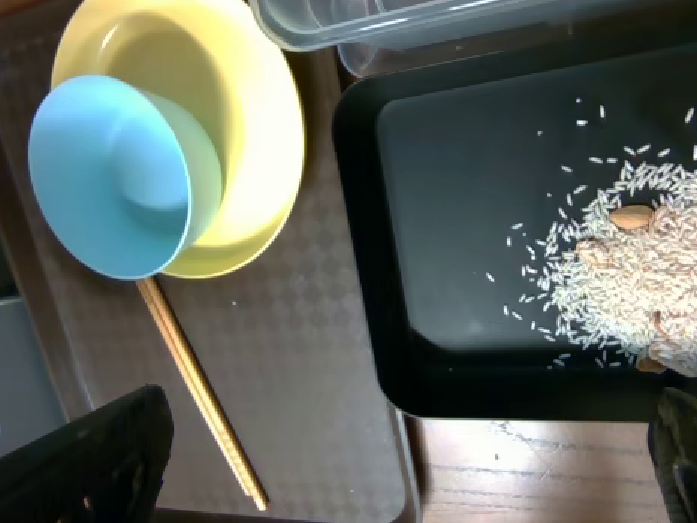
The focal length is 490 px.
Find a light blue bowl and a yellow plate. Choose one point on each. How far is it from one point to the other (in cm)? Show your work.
Light blue bowl: pixel (124, 159), depth ≈ 33.1 cm
Yellow plate: pixel (171, 38), depth ≈ 29.8 cm
Gap across the image ≈ 8.3 cm
Depth gap = 33.1 - 29.8 = 3.3 cm
Straight-line distance = √(gap across the image² + depth gap²) = √(8.3² + 3.3²) = 8.9 cm
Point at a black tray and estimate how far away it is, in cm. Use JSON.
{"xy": [456, 132], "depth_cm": 26.7}
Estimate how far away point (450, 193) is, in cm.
27.7
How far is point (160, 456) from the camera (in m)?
0.093
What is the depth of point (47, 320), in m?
0.390
